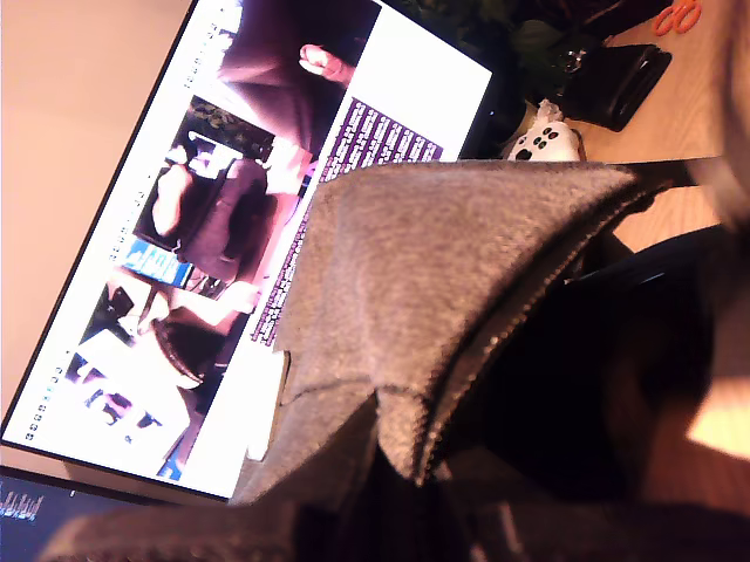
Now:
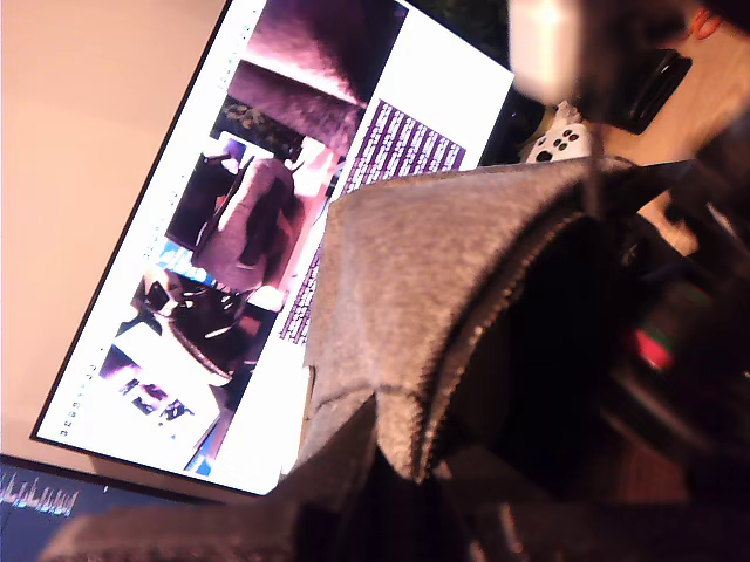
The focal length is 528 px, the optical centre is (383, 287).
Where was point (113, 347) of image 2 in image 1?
[76, 354]
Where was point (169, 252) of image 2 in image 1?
[136, 253]
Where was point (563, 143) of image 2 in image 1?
[542, 141]
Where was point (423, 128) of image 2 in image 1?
[398, 126]
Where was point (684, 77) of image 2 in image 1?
[664, 73]
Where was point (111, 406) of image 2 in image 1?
[78, 410]
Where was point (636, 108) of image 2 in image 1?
[616, 105]
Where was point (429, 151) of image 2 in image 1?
[405, 150]
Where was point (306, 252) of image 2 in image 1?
[278, 252]
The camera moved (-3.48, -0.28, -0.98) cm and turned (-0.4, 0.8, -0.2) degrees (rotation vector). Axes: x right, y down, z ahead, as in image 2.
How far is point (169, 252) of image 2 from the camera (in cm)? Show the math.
Same point in image 1: (136, 253)
Lens distortion: small
With the camera's turn undone = (136, 253) rotated by (0.4, -0.8, 0.2) degrees = (127, 248)
Disparity in x = 127 - 169 = -42 px
Pixels from centre = 127 - 383 = -256 px
Depth = (focal length * move right - pixels from centre * move ahead) / disparity = (528 * (-3.48) - (-256) * (-0.98)) / (-42) = (-1837.44 - 250.88) / (-42) = -2088.32 / (-42) = 49.7 cm
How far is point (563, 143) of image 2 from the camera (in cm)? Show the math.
Same point in image 1: (542, 141)
Lens distortion: small
With the camera's turn undone = (542, 141) rotated by (0.4, -0.8, 0.2) degrees = (535, 138)
Disparity in x = 535 - 563 = -28 px
Pixels from centre = 535 - 383 = 152 px
Depth = (focal length * move right - pixels from centre * move ahead) / disparity = (528 * (-3.48) - 152 * (-0.98)) / (-28) = (-1837.44 - (-148.96)) / (-28) = -1688.48 / (-28) = 60.3 cm
